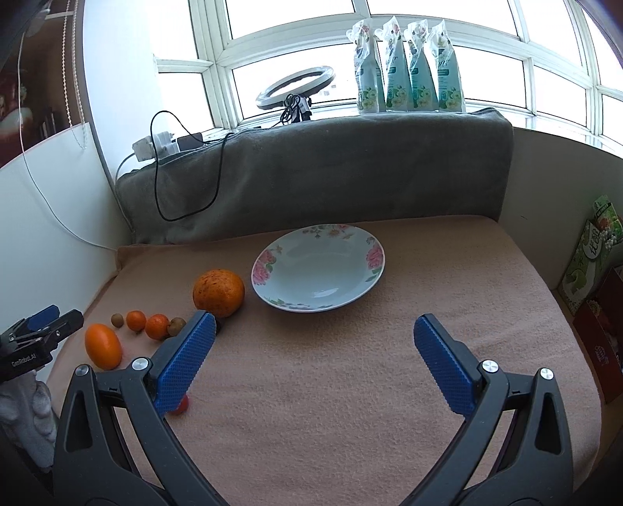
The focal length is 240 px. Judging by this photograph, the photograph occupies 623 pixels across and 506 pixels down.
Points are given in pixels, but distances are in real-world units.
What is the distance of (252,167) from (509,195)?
46.6 cm

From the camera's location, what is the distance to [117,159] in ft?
1.425

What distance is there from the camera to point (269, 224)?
41.7 centimetres

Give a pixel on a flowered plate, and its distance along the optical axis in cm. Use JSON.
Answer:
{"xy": [317, 267], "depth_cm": 34.5}

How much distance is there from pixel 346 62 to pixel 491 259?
1.034m

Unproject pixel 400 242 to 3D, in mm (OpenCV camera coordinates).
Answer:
(135, -6, 355)

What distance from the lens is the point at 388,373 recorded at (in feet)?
0.648

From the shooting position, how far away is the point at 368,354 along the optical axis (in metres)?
0.221

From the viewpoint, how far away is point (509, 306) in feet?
0.700

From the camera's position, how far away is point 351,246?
13.85 inches

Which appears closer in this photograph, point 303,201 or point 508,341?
point 508,341

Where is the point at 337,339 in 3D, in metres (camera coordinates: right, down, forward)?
(0.026, 0.101, 0.247)

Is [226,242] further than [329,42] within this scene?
No

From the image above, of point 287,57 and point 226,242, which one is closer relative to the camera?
point 226,242

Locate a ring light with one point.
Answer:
[296, 84]

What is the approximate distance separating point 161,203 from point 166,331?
281 millimetres

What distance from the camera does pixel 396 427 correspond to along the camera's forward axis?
0.151 metres

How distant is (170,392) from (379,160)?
1.186 feet

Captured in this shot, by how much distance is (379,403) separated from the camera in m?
0.174
